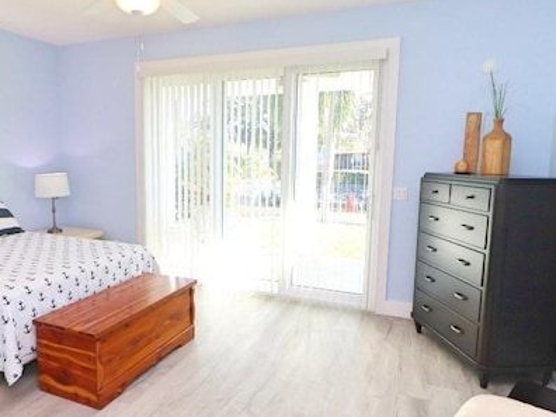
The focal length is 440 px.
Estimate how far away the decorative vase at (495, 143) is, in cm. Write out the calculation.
Endpoints: (498, 118), (494, 176)
Physical size ≈ 37.1 cm
Apparent size = √((498 − 494)² + (176 − 118)²) = 58 px
Depth = focal length × physical size / apparent size = 440 × 37.1 / 58 = 281.4 cm
